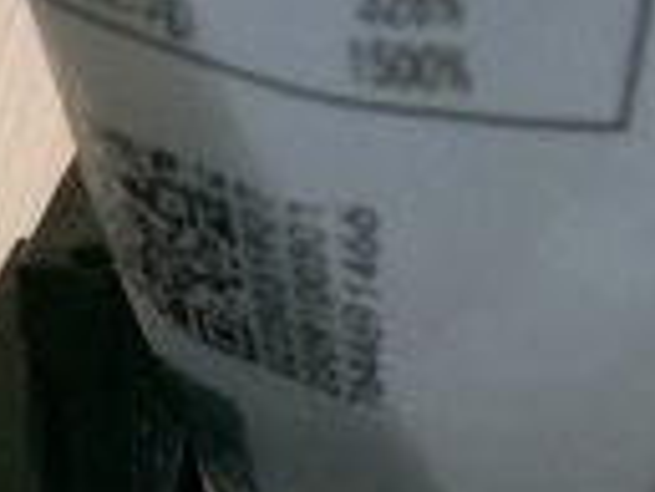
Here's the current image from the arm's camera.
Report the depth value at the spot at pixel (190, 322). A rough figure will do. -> 72 mm
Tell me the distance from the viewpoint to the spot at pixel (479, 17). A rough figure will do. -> 50 mm
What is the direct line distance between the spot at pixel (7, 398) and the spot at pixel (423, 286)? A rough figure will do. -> 27 mm
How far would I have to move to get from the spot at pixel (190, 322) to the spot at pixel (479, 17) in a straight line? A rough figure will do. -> 31 mm
